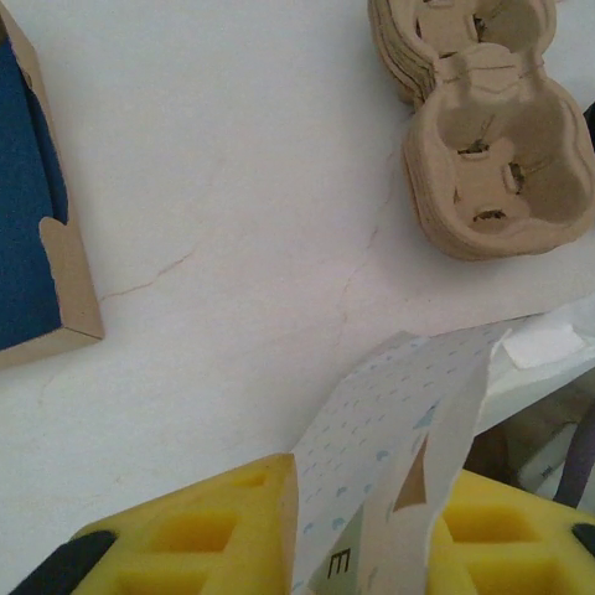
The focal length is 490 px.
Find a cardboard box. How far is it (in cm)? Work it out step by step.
Location: (17, 304)
Edges: (19, 30), (19, 363)
Size in pixels = 363 - 30 = 333 px
Physical size ≈ 19.7 cm
Distance from the camera = focal length × physical size / size in pixels = 490 × 19.7 / 333 = 29.0 cm
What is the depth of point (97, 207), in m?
0.312
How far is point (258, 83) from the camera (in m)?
0.342
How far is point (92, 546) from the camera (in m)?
0.061
